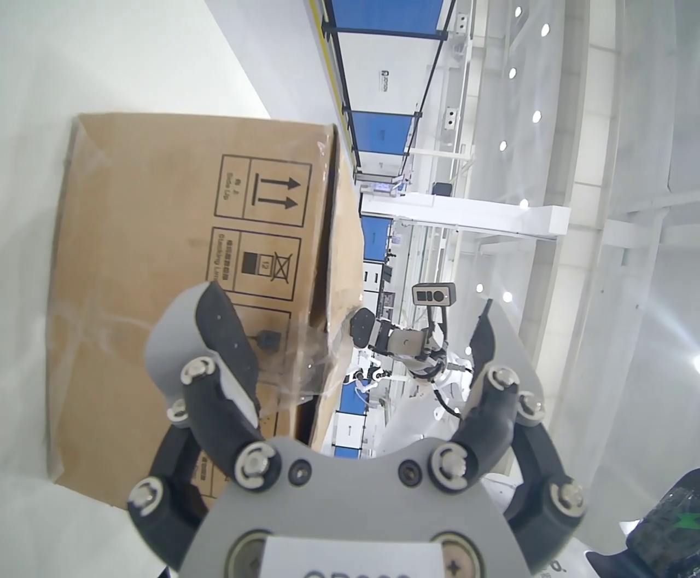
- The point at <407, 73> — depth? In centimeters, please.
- about 277.0 centimeters
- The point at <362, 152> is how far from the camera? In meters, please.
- about 4.768 meters
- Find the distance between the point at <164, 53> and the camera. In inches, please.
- about 7.6 inches
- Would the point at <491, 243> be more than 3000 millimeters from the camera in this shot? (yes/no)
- yes
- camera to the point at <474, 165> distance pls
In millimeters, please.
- about 6011 millimeters
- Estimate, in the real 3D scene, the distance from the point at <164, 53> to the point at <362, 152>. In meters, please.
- about 5.134 meters
